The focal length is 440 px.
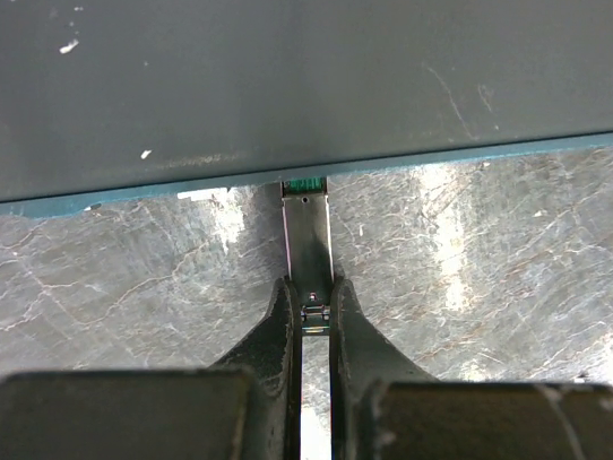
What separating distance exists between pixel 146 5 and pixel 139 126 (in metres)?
0.023

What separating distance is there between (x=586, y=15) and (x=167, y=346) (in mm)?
154

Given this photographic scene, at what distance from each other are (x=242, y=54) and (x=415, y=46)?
3.5 cm

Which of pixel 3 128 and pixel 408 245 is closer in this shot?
pixel 3 128

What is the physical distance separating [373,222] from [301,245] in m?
0.026

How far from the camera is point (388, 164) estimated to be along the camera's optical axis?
0.096 m

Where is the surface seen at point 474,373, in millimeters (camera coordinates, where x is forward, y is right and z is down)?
(164, 63, 54)

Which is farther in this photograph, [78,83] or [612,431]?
[78,83]

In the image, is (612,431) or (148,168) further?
(148,168)

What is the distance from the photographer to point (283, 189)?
0.441 ft

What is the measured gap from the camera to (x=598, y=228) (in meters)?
0.146

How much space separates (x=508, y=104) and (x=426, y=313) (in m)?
0.085

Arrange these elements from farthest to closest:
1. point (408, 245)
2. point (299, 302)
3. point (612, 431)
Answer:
point (408, 245) → point (299, 302) → point (612, 431)

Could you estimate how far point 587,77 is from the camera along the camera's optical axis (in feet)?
0.296

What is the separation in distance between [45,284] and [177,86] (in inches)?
3.88

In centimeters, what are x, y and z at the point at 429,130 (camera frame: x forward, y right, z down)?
(9.4, 2.6, -2.1)

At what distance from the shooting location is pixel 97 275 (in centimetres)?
15.1

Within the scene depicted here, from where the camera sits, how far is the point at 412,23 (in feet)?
0.286

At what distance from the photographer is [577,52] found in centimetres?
8.9

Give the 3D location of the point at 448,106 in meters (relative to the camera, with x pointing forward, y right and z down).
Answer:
(0.092, 0.030, -0.026)

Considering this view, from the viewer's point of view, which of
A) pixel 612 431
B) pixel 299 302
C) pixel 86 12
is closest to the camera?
pixel 612 431

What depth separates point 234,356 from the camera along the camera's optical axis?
8.6 centimetres

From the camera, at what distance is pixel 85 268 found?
15.0 centimetres
